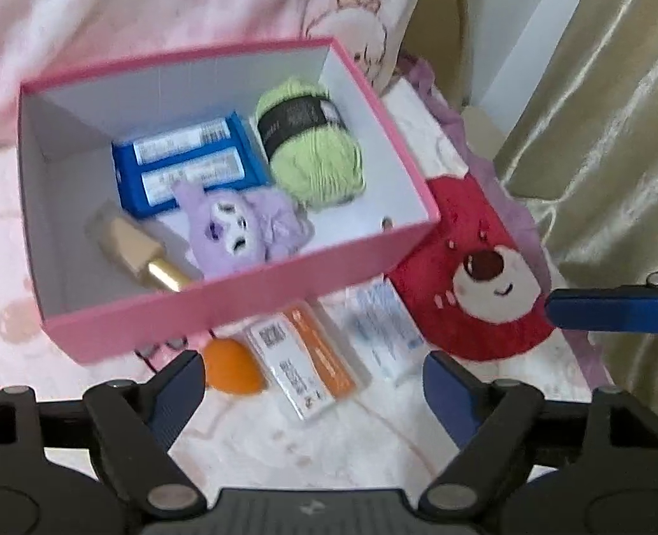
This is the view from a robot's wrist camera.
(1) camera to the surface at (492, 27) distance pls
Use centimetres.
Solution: Approx. 81.0 centimetres.
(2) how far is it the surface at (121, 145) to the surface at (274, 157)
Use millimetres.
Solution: Approx. 145 millimetres.
